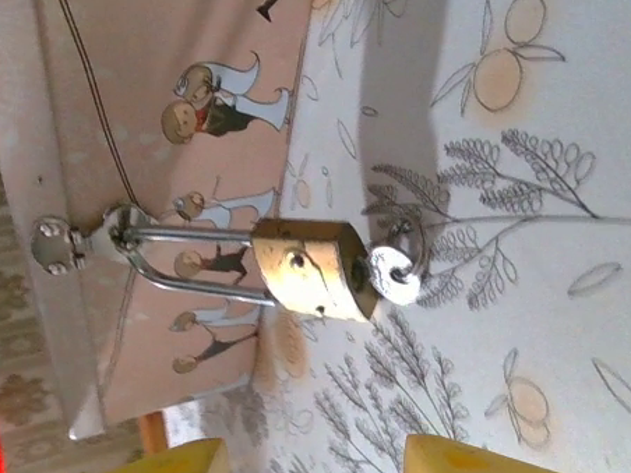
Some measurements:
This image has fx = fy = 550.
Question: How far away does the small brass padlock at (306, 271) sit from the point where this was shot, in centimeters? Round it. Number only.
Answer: 13

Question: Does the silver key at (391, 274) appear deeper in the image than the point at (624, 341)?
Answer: yes

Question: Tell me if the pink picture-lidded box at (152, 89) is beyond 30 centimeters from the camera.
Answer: no

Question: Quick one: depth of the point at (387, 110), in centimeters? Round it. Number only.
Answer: 13

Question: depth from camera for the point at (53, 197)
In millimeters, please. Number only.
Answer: 152

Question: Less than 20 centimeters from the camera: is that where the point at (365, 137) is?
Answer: yes

